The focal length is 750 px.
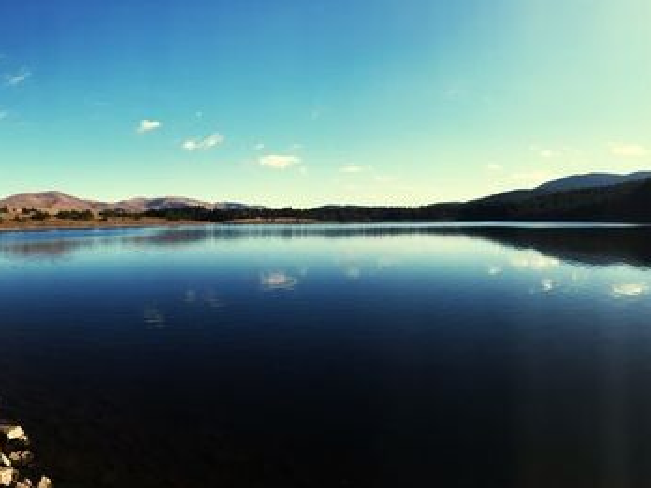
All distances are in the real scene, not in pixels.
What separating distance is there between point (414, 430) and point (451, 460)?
3.01 metres

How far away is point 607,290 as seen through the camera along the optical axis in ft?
186

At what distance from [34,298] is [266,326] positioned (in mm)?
25679

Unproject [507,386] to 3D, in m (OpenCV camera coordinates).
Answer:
(7.04, 5.52, 28.18)

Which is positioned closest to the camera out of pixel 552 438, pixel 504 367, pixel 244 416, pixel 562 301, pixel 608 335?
pixel 552 438

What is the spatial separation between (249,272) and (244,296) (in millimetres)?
21232

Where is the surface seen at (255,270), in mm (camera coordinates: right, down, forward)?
(-6318, 2743, 83260)

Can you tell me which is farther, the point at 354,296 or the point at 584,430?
the point at 354,296

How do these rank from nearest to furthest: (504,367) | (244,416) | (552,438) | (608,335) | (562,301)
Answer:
(552,438), (244,416), (504,367), (608,335), (562,301)

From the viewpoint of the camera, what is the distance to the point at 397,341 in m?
38.9

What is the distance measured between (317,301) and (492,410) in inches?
1227

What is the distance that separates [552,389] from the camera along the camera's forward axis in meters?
27.2

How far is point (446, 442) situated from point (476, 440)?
34.8 inches

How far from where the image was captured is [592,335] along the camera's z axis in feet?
124

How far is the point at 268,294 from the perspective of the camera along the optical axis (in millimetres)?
60704

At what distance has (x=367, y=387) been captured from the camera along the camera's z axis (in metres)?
29.2

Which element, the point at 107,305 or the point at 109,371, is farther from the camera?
the point at 107,305

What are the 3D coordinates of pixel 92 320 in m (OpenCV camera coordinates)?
(-13.06, 4.62, 50.95)

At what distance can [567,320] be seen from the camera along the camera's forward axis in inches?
1694

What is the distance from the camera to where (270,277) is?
7426 centimetres

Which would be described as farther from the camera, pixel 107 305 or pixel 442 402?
pixel 107 305

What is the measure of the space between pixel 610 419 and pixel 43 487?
15.6 meters

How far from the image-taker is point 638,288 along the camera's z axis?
57140 mm
